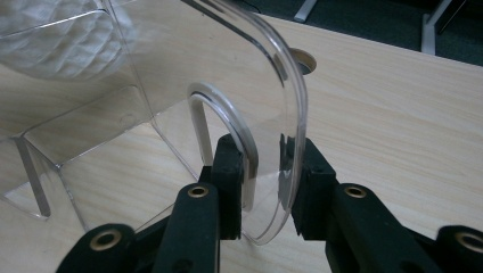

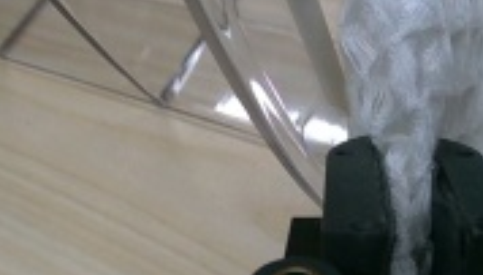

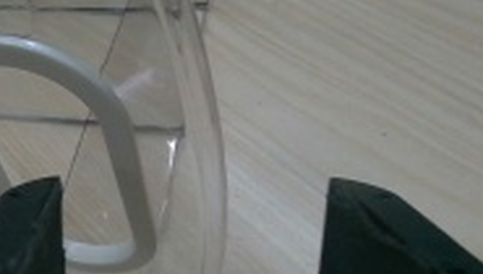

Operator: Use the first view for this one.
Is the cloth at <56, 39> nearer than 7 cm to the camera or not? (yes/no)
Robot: no
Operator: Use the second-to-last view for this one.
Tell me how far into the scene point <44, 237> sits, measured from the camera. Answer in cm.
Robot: 19.6
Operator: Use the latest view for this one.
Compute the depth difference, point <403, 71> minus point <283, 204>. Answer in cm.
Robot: 4.7
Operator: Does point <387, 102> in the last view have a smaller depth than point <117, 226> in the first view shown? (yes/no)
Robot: no
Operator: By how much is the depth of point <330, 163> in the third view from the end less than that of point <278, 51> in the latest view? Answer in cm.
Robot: 6.2
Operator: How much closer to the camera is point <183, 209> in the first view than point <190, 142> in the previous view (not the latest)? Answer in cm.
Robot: 13.1
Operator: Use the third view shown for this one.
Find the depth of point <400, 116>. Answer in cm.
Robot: 24.0
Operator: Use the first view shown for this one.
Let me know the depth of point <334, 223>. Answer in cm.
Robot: 7.3
